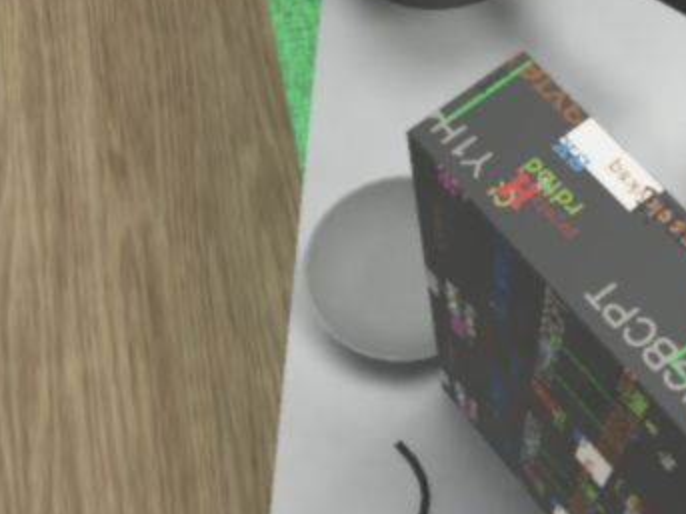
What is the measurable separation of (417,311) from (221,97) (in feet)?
4.01

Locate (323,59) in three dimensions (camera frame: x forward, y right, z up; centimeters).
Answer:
(75.4, -1.5, 15.3)

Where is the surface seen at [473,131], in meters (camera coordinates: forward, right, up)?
(0.345, 0.047, 0.045)

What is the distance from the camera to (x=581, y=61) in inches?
28.41

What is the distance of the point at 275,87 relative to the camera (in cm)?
178.9

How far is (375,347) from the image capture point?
628 millimetres

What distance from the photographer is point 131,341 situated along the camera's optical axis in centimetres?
160.9

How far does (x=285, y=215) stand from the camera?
167.2 centimetres

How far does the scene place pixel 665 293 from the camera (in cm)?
30.9

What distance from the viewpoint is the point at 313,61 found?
75.8cm

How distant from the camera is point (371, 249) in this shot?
26.55 inches

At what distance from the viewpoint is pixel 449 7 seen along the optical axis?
0.76 meters

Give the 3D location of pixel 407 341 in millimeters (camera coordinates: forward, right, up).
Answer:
(636, 43, -56)
